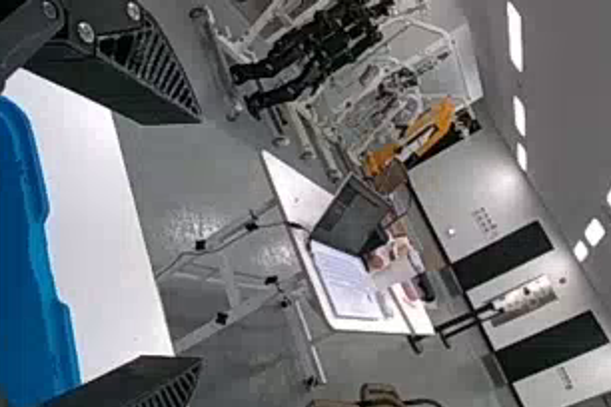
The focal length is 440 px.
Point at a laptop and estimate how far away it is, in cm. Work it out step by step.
Position in the image: (356, 214)
Edges: (346, 317), (352, 175)
Size in pixels = sqrt((352 - 346)**2 + (317 - 175)**2) = 142 px
Physical size ~ 40.7 cm
Depth = focal length * physical size / size in pixels = 440 * 40.7 / 142 = 126.1 cm
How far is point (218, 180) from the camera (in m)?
2.570
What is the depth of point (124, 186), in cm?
59.5
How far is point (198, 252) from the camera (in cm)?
145.2
